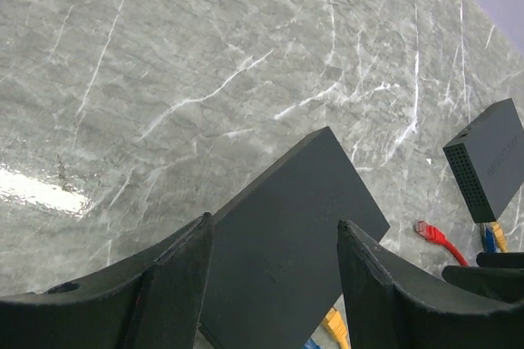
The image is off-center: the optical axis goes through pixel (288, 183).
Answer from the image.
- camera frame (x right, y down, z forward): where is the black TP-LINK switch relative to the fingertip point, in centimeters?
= (24.1, -4.7, 26.1)
